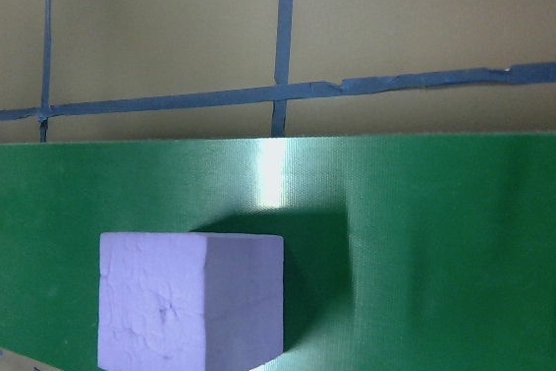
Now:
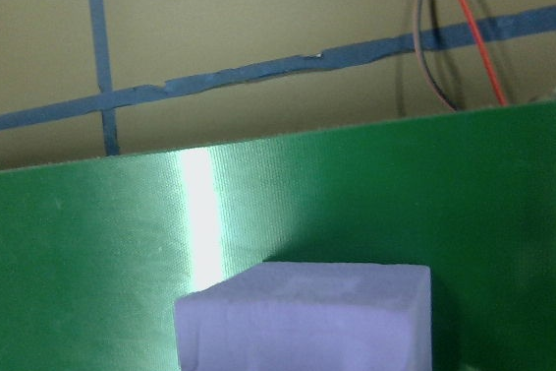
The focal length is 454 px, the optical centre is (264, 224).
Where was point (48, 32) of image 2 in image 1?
[235, 26]
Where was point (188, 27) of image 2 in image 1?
[374, 32]
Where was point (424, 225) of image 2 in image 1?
out of view
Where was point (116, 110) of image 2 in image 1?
[288, 102]
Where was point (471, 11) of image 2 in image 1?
out of view
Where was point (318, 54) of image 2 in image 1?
[507, 68]
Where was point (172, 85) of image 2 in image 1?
[348, 83]
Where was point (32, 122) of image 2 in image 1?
[205, 104]
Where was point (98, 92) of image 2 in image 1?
[273, 84]
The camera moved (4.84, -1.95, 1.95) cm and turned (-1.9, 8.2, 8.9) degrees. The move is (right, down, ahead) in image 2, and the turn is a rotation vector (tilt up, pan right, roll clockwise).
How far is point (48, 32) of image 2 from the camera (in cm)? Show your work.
Same point in image 1: (235, 26)
Lens distortion: small
With the camera's turn undone = (235, 26) rotated by (1.9, -8.2, -8.9) degrees = (135, 15)
Disparity in x = 135 - 48 = 87 px
Pixels from centre = 135 - 264 = -129 px
Depth = (focal length * move right - pixels from centre * move ahead) / disparity = (454 * 4.84 - (-129) * 1.95) / 87 = (2197.36 - (-251.55)) / 87 = 2448.91 / 87 = 28.1 cm
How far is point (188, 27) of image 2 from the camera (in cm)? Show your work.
Same point in image 1: (374, 32)
Lens distortion: small
With the camera's turn undone = (374, 32) rotated by (1.9, -8.2, -8.9) degrees = (277, 8)
Disparity in x = 277 - 188 = 89 px
Pixels from centre = 277 - 264 = 13 px
Depth = (focal length * move right - pixels from centre * move ahead) / disparity = (454 * 4.84 - 13 * 1.95) / 89 = (2197.36 - 25.35) / 89 = 2172.01 / 89 = 24.4 cm
